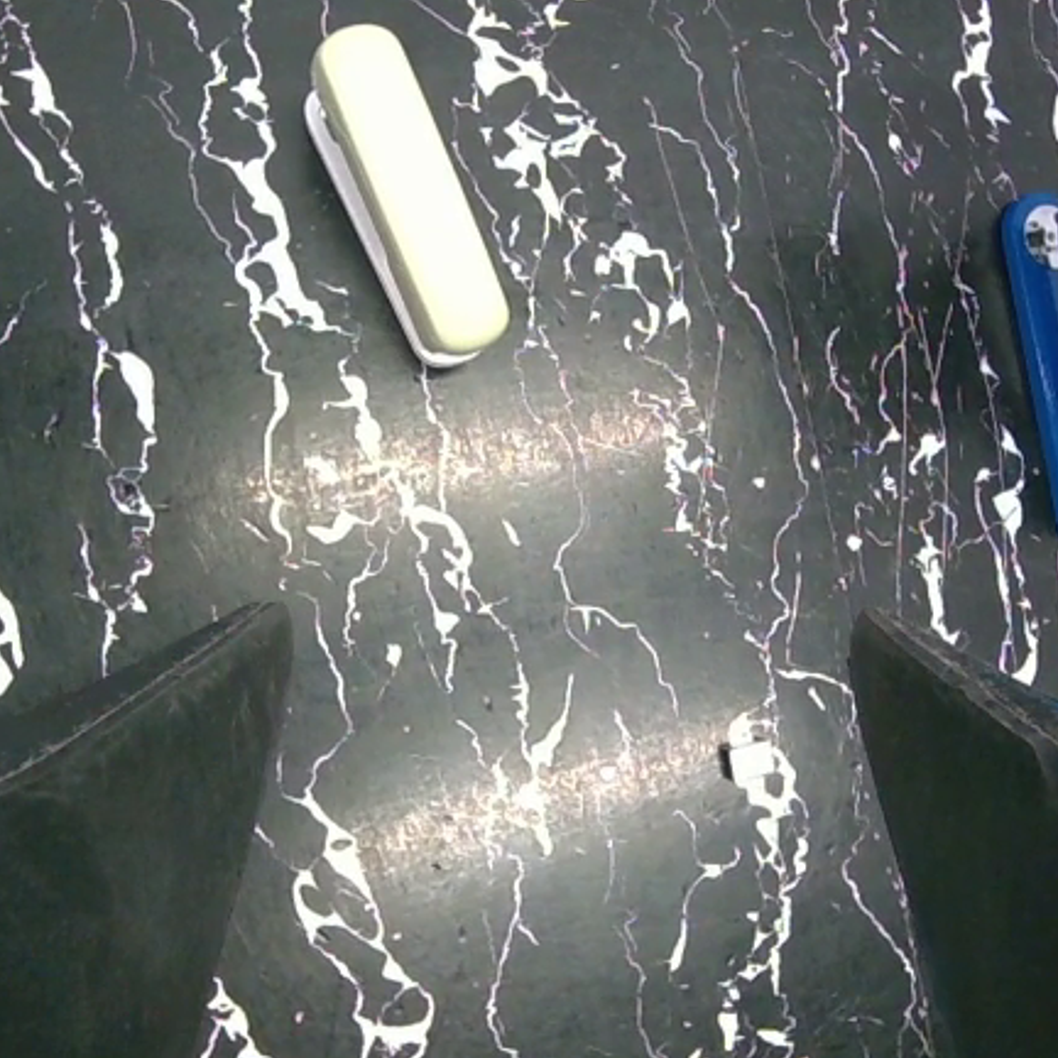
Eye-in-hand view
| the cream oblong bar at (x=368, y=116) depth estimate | 0.292m |
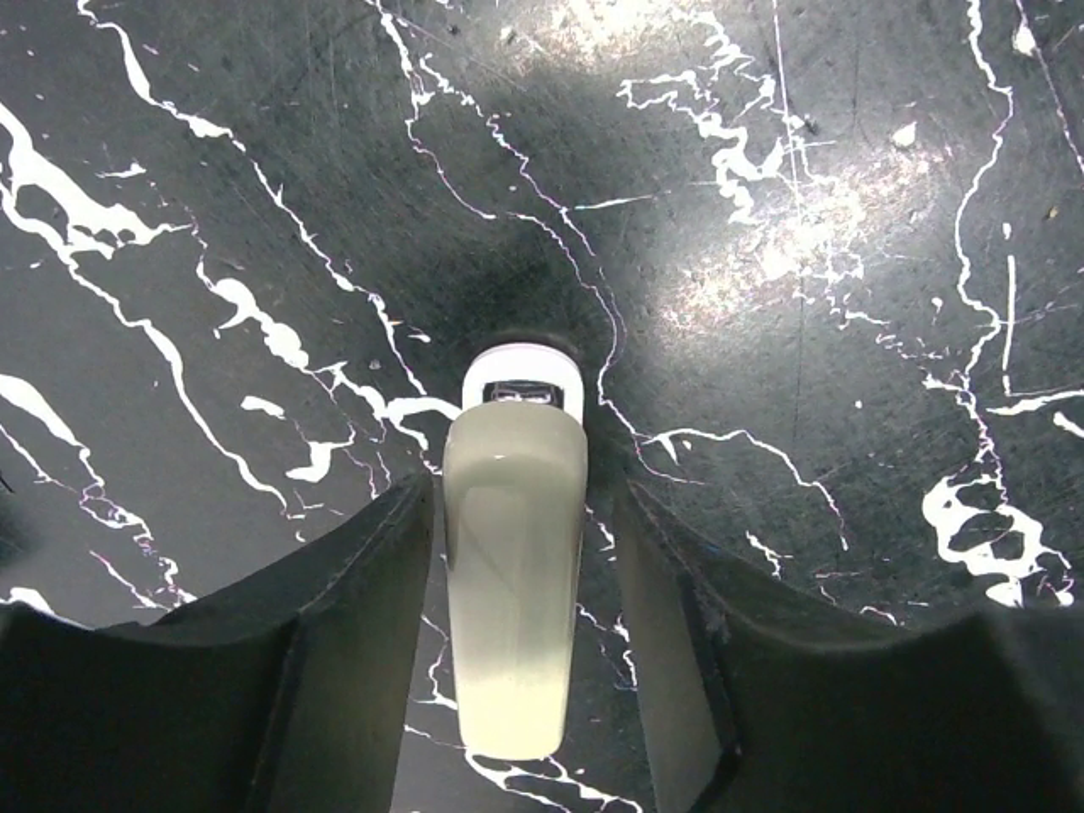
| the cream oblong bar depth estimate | 0.121m |
